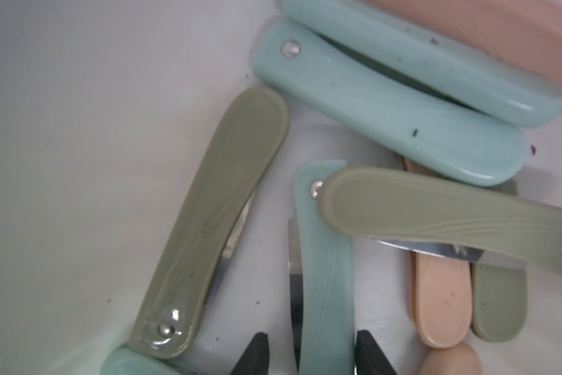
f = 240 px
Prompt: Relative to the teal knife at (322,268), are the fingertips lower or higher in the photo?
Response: lower

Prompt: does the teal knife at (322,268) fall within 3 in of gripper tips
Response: yes

